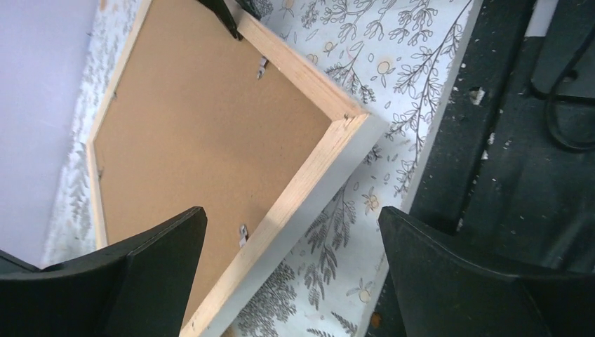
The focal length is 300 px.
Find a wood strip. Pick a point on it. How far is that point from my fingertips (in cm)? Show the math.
Where the fingertips would meet: at (294, 210), depth ≈ 14.9 cm
Wood strip: at (315, 84), depth ≈ 16.1 cm
Forward = object depth - fingertip depth = 16.1 - 14.9 = 1.2 cm
Right of the fingertips ≈ 1.1 cm
Down from the fingertips ≈ -6.5 cm
Distance = sqrt(forward^2 + right^2 + down^2) = sqrt(1.2^2 + 1.1^2 + (-6.5)^2) = 6.7 cm
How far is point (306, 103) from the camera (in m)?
0.175
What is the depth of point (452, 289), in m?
0.081
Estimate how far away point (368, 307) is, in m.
0.204
